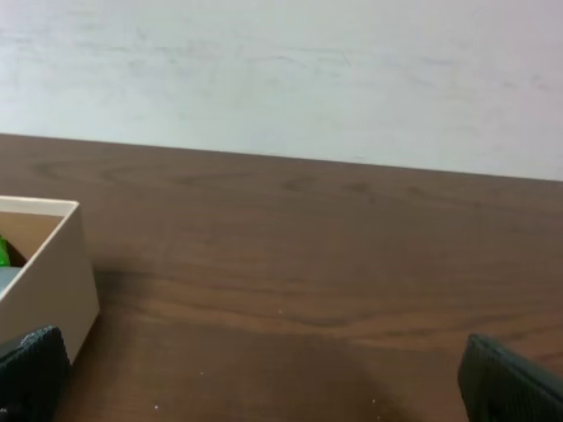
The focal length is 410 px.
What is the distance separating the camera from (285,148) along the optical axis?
1.972ft

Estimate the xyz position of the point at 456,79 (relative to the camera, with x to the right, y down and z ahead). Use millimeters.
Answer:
(226, -170, 546)

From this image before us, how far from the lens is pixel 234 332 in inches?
12.69

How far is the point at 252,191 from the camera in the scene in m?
0.52

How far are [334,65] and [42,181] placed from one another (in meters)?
0.40

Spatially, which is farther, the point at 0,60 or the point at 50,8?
the point at 0,60

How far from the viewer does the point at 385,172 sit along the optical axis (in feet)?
1.97

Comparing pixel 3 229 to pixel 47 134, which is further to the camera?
pixel 47 134

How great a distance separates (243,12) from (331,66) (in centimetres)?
13.0

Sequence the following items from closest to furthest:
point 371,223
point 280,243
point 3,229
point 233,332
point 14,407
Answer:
point 14,407 < point 3,229 < point 233,332 < point 280,243 < point 371,223

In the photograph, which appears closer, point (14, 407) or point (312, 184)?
point (14, 407)

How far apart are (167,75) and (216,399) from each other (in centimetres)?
43.2

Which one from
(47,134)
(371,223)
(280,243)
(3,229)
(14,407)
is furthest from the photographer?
(47,134)

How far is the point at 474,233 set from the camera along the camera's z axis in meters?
0.48

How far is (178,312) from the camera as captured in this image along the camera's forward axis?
334mm

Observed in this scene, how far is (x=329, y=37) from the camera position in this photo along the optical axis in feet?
1.71

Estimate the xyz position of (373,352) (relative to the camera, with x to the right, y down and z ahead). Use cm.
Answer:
(6.9, 10.8, 31.8)

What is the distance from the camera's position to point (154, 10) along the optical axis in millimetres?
509

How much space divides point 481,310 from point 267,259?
0.20 m

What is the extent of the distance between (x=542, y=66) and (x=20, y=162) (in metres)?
0.69

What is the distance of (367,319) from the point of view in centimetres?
34.7

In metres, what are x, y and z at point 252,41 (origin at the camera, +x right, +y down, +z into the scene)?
(-0.038, -0.217, 0.526)

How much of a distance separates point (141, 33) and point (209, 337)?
40.8 centimetres
